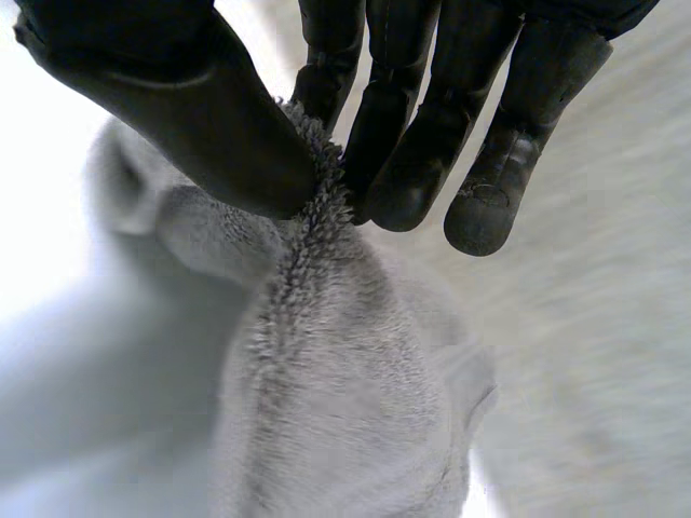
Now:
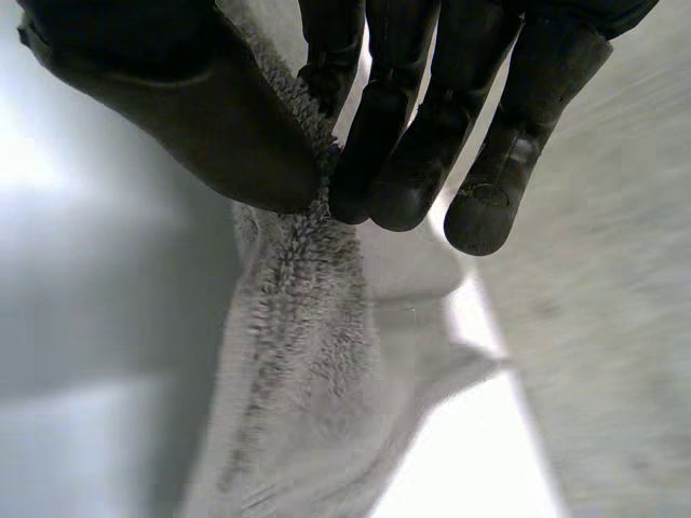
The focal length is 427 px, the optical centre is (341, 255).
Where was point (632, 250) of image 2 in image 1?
[540, 267]
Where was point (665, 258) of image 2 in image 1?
[568, 272]
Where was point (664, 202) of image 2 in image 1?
[561, 221]
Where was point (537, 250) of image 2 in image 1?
[460, 274]
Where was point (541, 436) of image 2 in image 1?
[483, 446]
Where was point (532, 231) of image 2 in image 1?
[454, 256]
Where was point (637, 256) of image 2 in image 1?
[545, 272]
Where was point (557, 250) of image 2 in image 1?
[478, 272]
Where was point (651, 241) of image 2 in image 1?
[555, 257]
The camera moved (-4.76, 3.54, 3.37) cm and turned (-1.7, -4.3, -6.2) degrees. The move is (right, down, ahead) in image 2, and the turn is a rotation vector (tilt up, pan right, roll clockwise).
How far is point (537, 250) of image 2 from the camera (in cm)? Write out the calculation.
Match in image 1: (460, 274)
Lens distortion: small
With the camera's turn undone = (460, 274) rotated by (1.7, 4.3, 6.2) degrees = (493, 276)
Shift in x = 493 − 537 = -44 px
Pixels from centre = 493 − 341 = 152 px
Depth = (focal length × move right − pixels from centre × move ahead) ÷ shift = (427 × (-4.76) − 152 × 3.37) ÷ (-44) = (-2032.52 − 512.24) ÷ (-44) = -2544.76 ÷ (-44) = 57.8 cm
